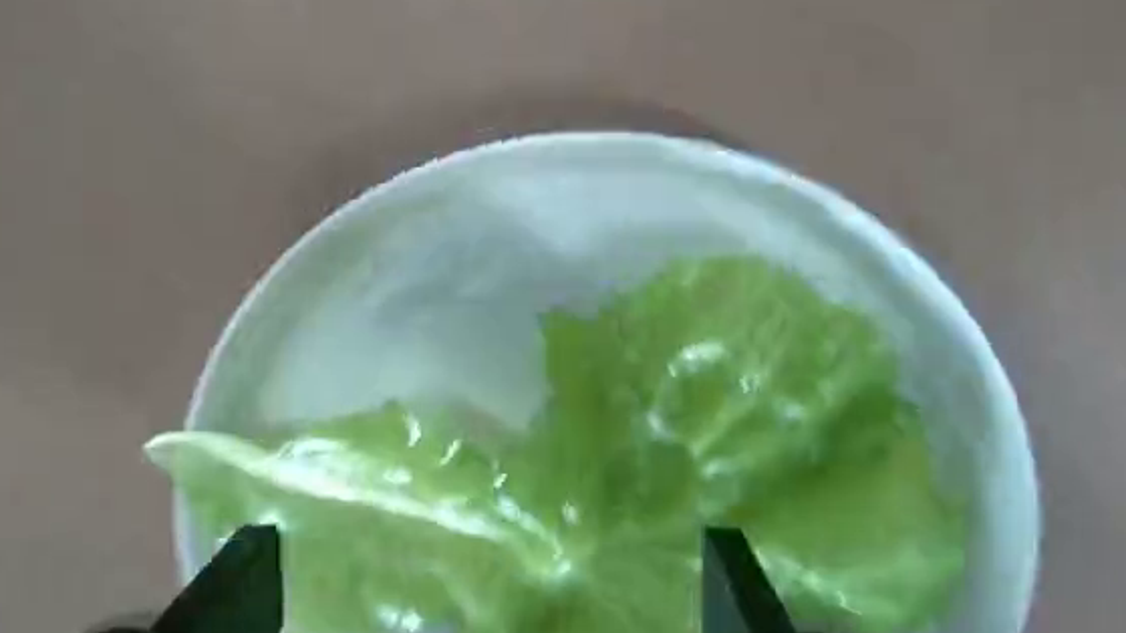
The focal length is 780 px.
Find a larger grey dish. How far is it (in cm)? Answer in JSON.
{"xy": [395, 271], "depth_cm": 17.1}
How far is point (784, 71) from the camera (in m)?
0.162
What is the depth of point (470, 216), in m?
0.167
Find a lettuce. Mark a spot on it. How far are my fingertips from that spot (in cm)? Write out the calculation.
Where the fingertips would meet: at (495, 545), depth ≈ 15.6 cm
Lettuce: at (695, 484), depth ≈ 16.9 cm
Ahead = object depth − fingertip depth = 16.9 − 15.6 = 1.3 cm
Right of the fingertips ≈ 4.3 cm
Down from the fingertips ≈ -0.9 cm
Distance = √(ahead² + right² + down²) = √(1.3² + 4.3² + (-0.9)²) = 4.6 cm
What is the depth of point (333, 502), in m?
0.170
